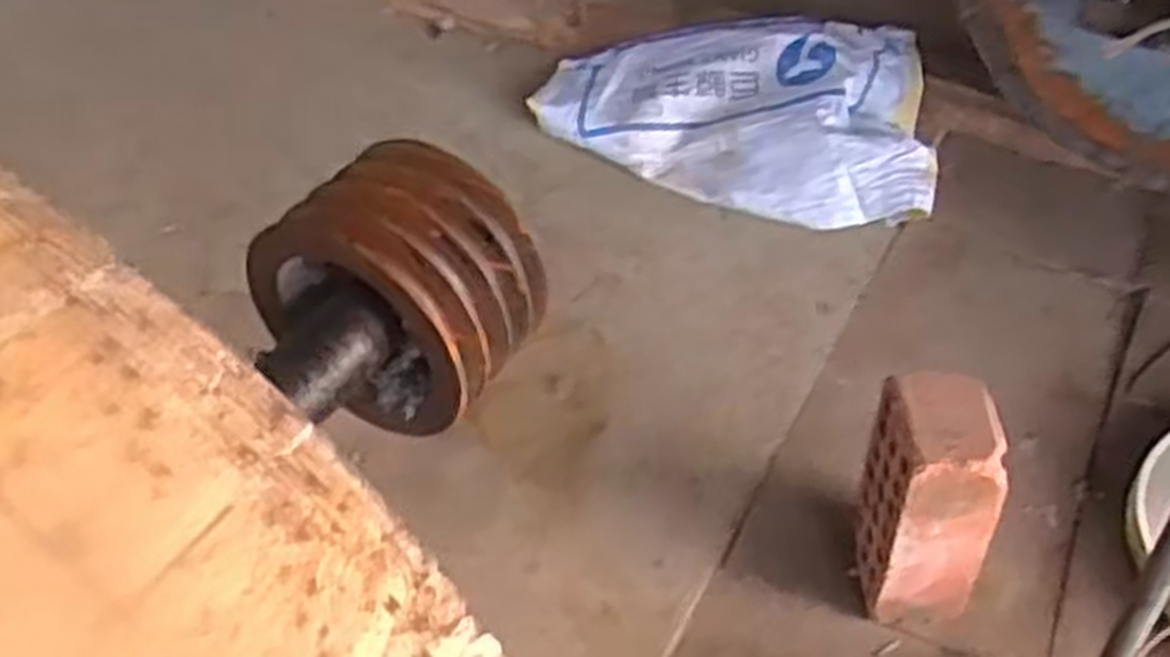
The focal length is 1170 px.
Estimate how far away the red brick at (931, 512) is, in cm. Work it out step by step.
Opposite edges: (952, 373), (915, 619)
Real size ≈ 21.2 cm
Apparent size = √((952 − 915)² + (619 − 373)²) = 249 px
Distance from the camera = focal length × real size / apparent size = 1170 × 21.2 / 249 = 99.6 cm
